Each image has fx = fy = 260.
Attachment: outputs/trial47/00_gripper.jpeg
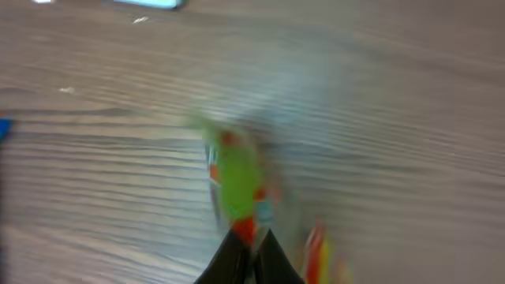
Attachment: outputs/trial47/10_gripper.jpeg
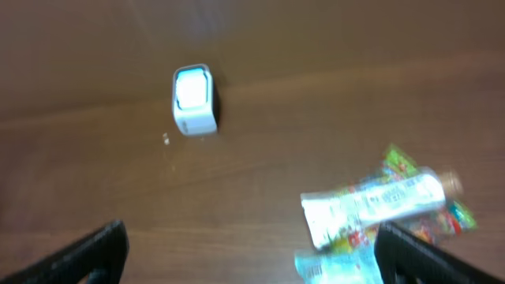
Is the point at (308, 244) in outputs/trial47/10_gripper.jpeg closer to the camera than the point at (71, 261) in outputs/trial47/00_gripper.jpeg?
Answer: No.
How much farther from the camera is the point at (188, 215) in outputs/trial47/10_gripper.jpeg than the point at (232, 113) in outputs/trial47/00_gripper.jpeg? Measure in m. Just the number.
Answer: 0.25
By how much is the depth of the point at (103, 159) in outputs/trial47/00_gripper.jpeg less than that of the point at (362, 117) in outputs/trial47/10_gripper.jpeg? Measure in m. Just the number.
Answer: 0.28
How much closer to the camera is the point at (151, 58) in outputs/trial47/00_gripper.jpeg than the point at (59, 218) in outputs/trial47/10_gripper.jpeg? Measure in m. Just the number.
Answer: 0.31
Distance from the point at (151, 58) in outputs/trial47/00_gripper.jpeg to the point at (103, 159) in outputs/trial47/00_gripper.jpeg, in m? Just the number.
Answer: 0.10
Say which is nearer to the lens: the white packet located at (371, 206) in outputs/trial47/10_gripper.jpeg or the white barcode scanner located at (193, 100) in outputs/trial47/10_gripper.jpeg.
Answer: white packet
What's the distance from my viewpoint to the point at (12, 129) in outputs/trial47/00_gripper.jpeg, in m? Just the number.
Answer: 0.23
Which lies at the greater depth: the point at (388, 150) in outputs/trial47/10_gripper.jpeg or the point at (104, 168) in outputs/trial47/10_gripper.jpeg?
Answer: point at (104, 168) in outputs/trial47/10_gripper.jpeg
